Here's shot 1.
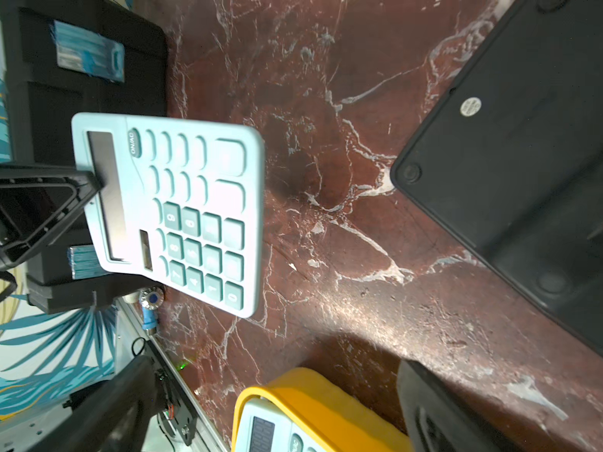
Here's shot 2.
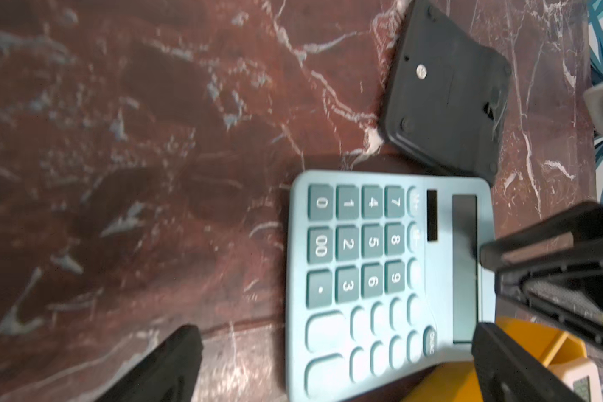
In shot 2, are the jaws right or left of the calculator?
left
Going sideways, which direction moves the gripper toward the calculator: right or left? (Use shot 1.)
left
